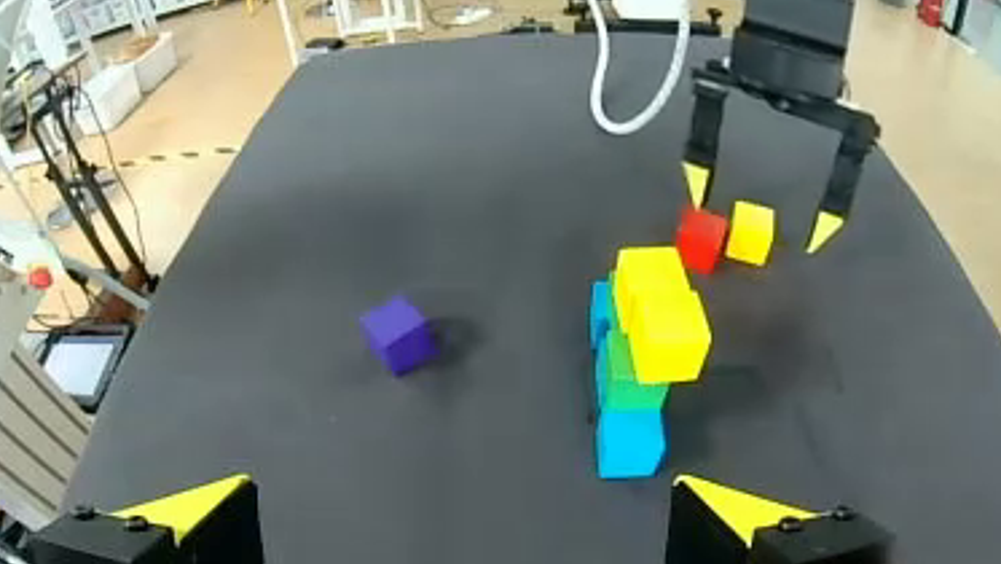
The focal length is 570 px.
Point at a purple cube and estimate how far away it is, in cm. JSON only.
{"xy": [398, 331], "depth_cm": 32.9}
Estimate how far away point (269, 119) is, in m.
0.599
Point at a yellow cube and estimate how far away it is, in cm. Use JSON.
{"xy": [672, 331], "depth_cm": 23.7}
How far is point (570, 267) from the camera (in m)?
0.397
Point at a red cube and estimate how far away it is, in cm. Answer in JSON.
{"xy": [701, 232], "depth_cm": 37.1}
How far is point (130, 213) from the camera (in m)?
1.813
